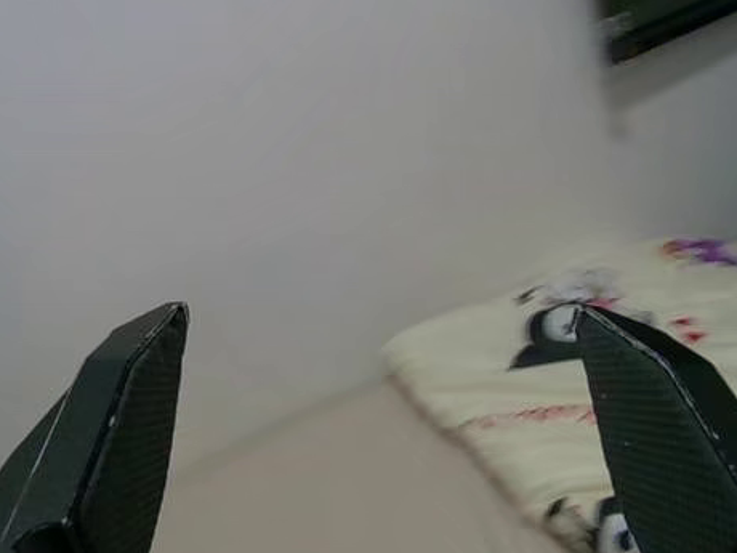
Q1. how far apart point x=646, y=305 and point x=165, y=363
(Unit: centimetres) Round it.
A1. Roughly 88cm

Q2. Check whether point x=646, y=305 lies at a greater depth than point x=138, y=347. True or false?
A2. True

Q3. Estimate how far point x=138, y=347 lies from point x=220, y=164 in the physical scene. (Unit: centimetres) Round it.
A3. Roughly 79cm

